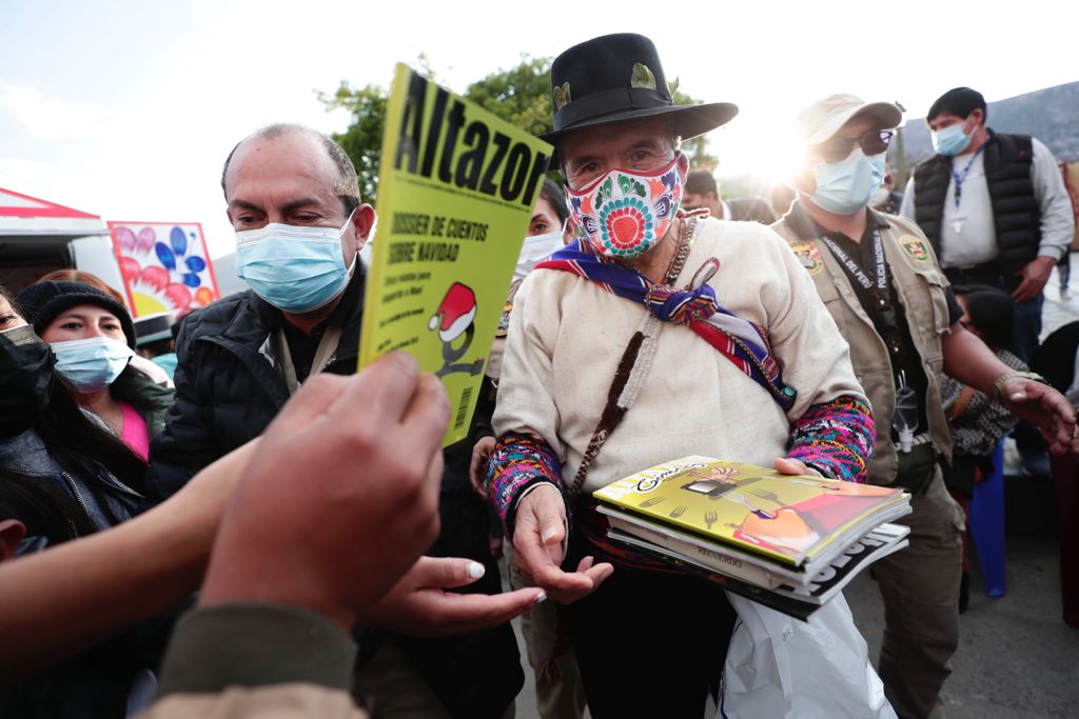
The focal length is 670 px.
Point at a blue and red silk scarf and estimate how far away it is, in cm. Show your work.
Pixel: (685, 313)
Edges: (563, 248), (796, 393)
Apparent size = sqrt((796 - 563)^2 + (393 - 248)^2) = 274 px
Real size ≈ 34.4 cm
Depth = focal length * real size / apparent size = 670 * 34.4 / 274 = 84.1 cm
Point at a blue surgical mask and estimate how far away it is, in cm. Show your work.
Pixel: (294, 264)
Edges: (236, 256), (351, 273)
Apparent size = sqrt((351 - 236)^2 + (273 - 256)^2) = 116 px
Real size ≈ 15.8 cm
Depth = focal length * real size / apparent size = 670 * 15.8 / 116 = 91.3 cm
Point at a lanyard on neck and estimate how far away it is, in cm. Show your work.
Pixel: (875, 291)
Edges: (829, 237), (901, 353)
Apparent size = sqrt((901 - 829)^2 + (353 - 237)^2) = 137 px
Real size ≈ 23.5 cm
Depth = focal length * real size / apparent size = 670 * 23.5 / 137 = 114.9 cm
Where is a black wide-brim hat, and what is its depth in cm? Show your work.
Pixel: (622, 88)
Edges: (550, 76), (736, 113)
Apparent size = sqrt((736 - 550)^2 + (113 - 76)^2) = 190 px
Real size ≈ 24.9 cm
Depth = focal length * real size / apparent size = 670 * 24.9 / 190 = 87.8 cm
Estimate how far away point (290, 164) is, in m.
0.91
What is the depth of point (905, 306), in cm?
115.4
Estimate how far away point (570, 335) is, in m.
0.88
